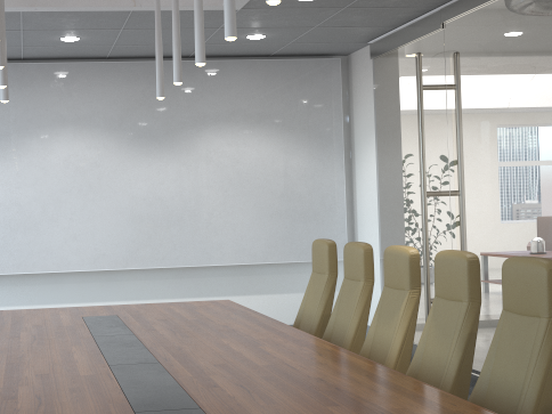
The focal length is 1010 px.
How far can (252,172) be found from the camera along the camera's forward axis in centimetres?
1223

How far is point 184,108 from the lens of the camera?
39.5 ft

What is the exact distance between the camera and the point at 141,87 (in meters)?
11.9

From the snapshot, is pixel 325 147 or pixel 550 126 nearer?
pixel 550 126

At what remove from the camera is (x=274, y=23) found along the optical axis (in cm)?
1021

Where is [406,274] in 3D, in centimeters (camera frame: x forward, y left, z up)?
(612, -76, -40)

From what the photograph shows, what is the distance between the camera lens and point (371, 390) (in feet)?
14.0

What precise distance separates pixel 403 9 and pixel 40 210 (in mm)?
4735

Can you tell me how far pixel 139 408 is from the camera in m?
3.96

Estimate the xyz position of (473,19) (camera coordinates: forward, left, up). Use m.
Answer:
(9.20, -1.74, 1.66)

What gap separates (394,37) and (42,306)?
5075 millimetres

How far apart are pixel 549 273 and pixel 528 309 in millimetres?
220

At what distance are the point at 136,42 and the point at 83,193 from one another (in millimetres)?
1958

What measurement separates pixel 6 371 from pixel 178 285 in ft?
23.9

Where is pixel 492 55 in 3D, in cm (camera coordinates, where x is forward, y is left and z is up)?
(889, -183, 130)

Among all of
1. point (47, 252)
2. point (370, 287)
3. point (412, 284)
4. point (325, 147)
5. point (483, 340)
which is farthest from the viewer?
point (325, 147)

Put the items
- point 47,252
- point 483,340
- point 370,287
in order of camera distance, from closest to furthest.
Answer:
point 370,287 → point 483,340 → point 47,252

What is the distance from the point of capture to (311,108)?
12.4 metres

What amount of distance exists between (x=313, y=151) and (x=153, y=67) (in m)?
2.19

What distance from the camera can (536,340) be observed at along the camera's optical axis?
15.0 ft

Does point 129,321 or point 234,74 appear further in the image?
point 234,74

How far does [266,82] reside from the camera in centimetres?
1228

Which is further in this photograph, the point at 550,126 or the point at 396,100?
the point at 396,100
